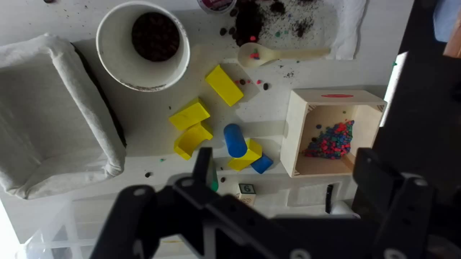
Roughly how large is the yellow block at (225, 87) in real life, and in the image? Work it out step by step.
Real span: about 6.0 cm
Opposite edges: (211, 71), (237, 101)
Span in pixels = sqrt((237 - 211)^2 + (101 - 71)^2) = 40 px
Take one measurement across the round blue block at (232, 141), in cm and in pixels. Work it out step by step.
Real span: about 2.7 cm
Opposite edges: (226, 143), (243, 138)
Span in pixels = sqrt((243 - 226)^2 + (143 - 138)^2) = 18 px
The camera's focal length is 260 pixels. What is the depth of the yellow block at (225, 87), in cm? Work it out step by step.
Distance = focal length * real span / span in pixels = 260 * 6.0 / 40 = 39.0 cm
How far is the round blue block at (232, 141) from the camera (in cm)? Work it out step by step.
Distance = focal length * real span / span in pixels = 260 * 2.7 / 18 = 39.0 cm
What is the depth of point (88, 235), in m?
0.492
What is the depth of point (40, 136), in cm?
37.7
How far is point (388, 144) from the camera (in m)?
1.412
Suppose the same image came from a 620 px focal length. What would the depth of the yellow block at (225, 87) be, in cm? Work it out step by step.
Distance = focal length * real span / span in pixels = 620 * 6.0 / 40 = 93.0 cm
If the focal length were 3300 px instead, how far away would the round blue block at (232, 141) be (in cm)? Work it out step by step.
Distance = focal length * real span / span in pixels = 3300 * 2.7 / 18 = 495.0 cm
